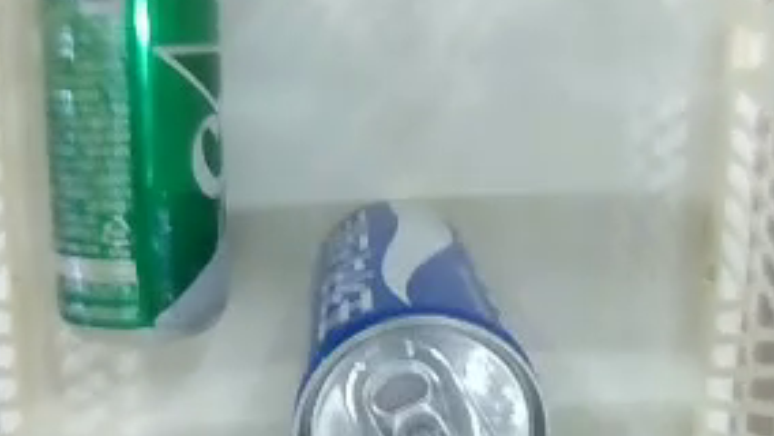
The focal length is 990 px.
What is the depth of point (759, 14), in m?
0.27
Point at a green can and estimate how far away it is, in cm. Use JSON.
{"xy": [132, 104], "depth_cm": 25.3}
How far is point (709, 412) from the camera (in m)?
0.32
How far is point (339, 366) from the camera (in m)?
0.19
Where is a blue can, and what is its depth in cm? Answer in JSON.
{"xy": [418, 377], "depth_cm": 19.1}
